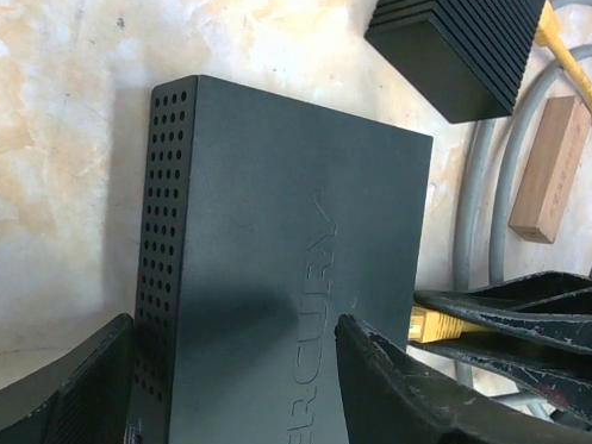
To place the wooden block near (565, 125) at the yellow plug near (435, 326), would a person move it down or up in the picture?
[A] down
[B] up
Answer: [A]
The gripper's maximum opening is 5 cm. Is the wooden block near (565, 125) narrow enough to go between the fingers?
[A] Yes
[B] No
Answer: [A]
in this photo, which way does the wooden block near (565, 125) have to slide to end up at the yellow plug: right or left?
[A] left
[B] right
Answer: [A]
